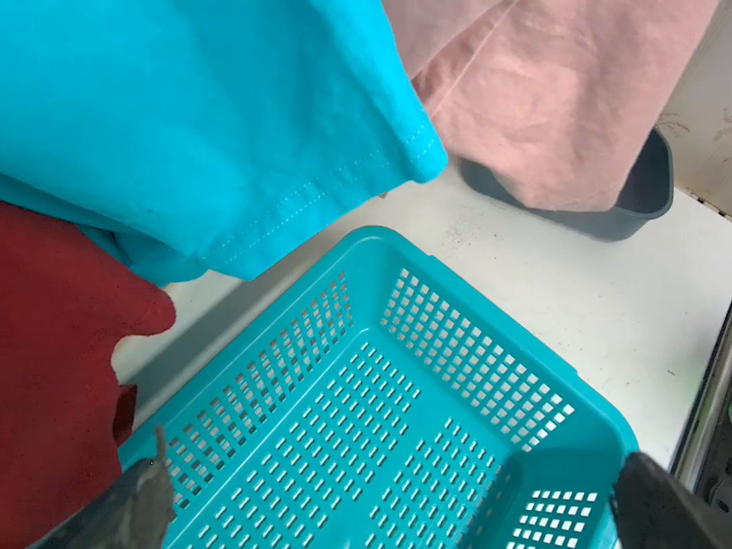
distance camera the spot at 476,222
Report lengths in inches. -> 21.0 in
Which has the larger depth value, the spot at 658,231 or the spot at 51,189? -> The spot at 658,231
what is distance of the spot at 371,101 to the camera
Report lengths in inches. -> 5.5 in
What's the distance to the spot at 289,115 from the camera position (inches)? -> 6.2 in
